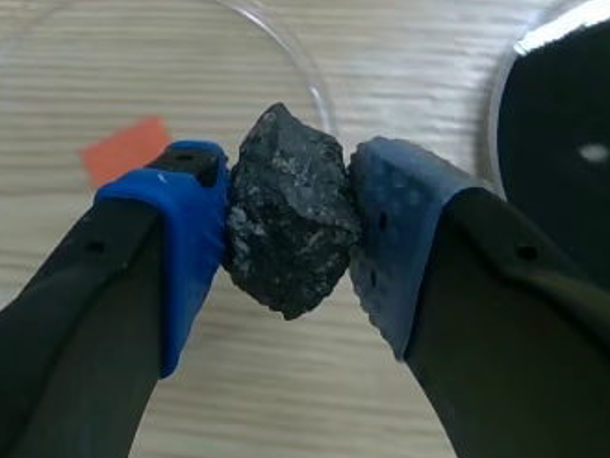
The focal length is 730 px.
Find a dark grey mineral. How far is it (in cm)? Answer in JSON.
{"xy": [293, 227], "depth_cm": 12.8}
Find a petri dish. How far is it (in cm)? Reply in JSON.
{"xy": [115, 50], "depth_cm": 18.6}
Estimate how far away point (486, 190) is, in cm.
11.2
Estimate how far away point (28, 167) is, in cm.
18.0
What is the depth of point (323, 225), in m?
0.127
